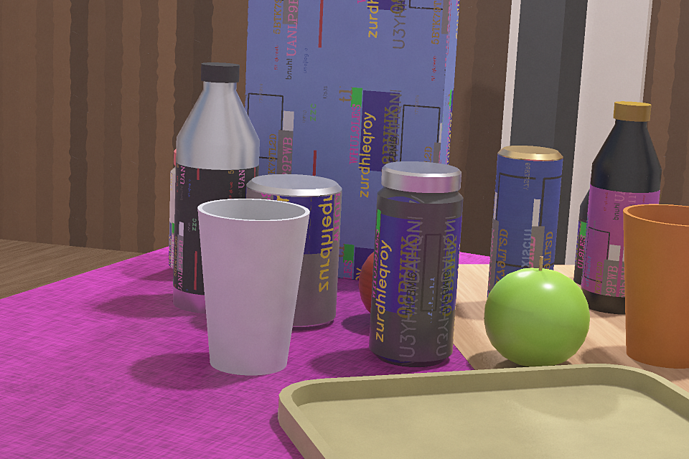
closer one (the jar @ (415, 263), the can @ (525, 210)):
The jar.
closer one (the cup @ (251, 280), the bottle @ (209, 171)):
The cup.
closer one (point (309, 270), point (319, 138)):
Point (309, 270).
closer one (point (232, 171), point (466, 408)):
Point (466, 408).
